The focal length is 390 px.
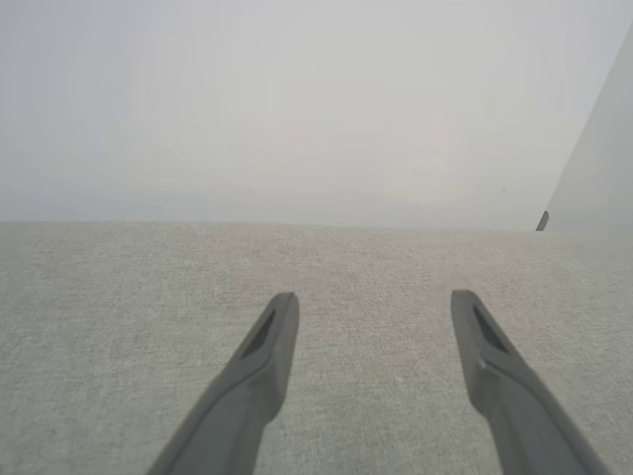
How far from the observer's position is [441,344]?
21.4 centimetres

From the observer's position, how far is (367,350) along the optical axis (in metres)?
0.209

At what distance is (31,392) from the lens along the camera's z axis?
0.187 meters

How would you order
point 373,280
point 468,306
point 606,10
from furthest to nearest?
point 606,10
point 373,280
point 468,306

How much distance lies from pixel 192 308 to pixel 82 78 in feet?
1.222

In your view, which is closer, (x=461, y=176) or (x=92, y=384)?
(x=92, y=384)

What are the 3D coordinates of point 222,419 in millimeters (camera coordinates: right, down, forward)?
(-16, 31, 69)

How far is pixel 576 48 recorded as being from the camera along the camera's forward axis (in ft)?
1.587

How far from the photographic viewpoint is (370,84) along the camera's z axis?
496mm

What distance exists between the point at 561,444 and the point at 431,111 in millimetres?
528

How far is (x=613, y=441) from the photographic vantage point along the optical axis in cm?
16.5

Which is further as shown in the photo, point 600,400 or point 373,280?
point 373,280

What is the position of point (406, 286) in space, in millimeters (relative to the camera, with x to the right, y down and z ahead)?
(62, 33, 259)

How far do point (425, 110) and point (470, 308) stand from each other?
489mm

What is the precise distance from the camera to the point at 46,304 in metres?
0.235

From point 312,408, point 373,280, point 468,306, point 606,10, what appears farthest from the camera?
point 606,10

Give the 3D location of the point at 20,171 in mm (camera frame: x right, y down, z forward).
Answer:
(-359, -81, 523)

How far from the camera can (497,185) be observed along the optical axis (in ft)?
1.977

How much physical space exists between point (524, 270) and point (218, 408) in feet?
0.912

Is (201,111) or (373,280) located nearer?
(373,280)

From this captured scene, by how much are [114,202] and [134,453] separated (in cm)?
46.0

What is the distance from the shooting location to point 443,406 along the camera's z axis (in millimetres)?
180

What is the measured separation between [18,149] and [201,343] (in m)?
0.446
